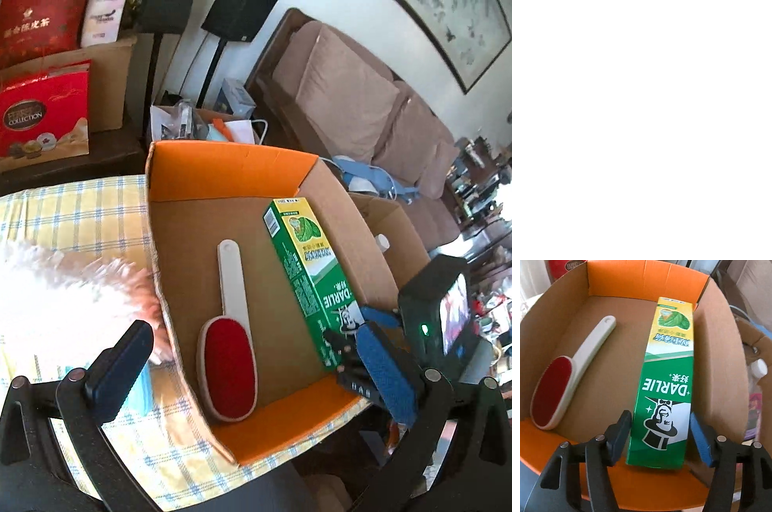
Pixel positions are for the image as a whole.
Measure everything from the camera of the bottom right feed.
Set the gripper width for the green Darlie toothpaste box at 668,385: how wide is it? Measure in centimeters. No need to be exact. Number only. 5
i need the depth for the bottle at 758,367
Measure in centimeters. No need to be exact. Number only. 16
